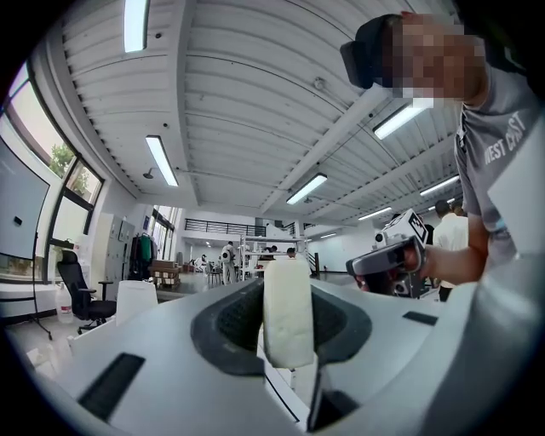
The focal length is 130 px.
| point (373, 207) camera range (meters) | 4.2 |
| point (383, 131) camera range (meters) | 1.1 |
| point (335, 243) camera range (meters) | 5.9 |
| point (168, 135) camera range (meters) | 1.4 |
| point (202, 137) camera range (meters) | 1.6 |
